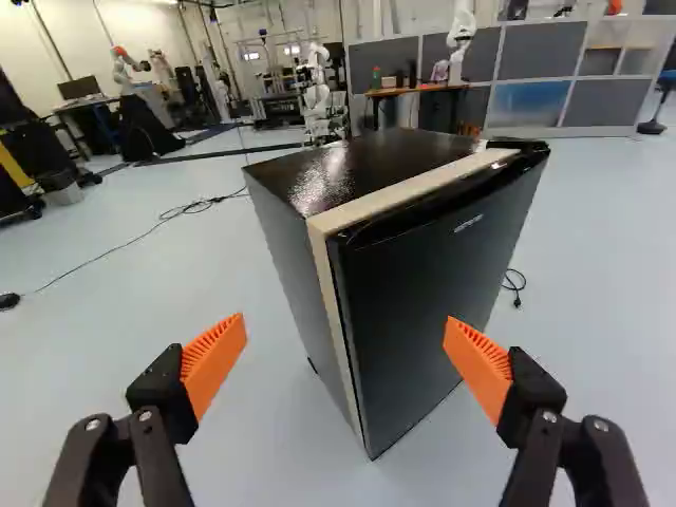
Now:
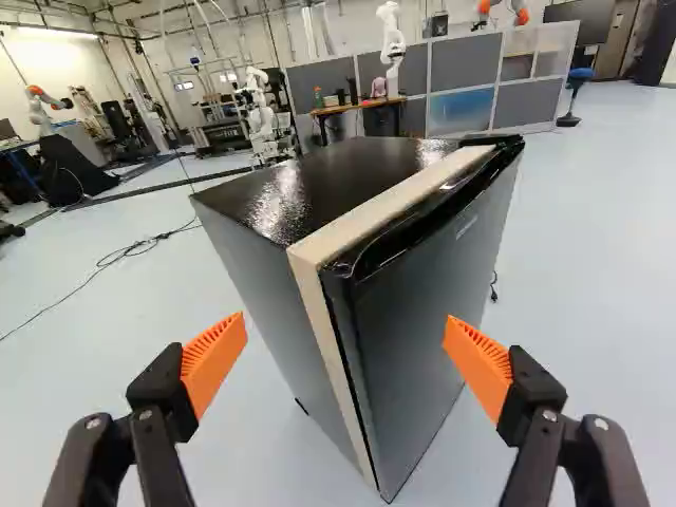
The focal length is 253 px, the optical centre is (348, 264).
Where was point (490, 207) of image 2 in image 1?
[502, 209]
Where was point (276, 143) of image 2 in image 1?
[327, 121]
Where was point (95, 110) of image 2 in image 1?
[169, 74]
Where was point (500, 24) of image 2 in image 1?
[590, 11]
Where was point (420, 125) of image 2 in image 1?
[480, 115]
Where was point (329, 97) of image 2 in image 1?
[387, 78]
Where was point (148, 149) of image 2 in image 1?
[212, 116]
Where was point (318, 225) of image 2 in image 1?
[336, 204]
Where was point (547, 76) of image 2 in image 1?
[634, 75]
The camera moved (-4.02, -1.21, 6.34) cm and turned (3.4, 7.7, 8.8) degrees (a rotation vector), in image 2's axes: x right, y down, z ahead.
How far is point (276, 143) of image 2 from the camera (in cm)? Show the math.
Match in image 1: (327, 121)
Lens distortion: small
With the camera's turn undone = (327, 121) rotated by (-3.4, -7.7, -8.8) degrees = (273, 144)
Disparity in x = 273 − 276 = -3 px, too small to triangulate
Estimated depth ≈ 261.7 cm
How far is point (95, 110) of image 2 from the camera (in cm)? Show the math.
Match in image 1: (169, 74)
Lens distortion: too large to triangulate
Estimated depth ≈ 559.0 cm
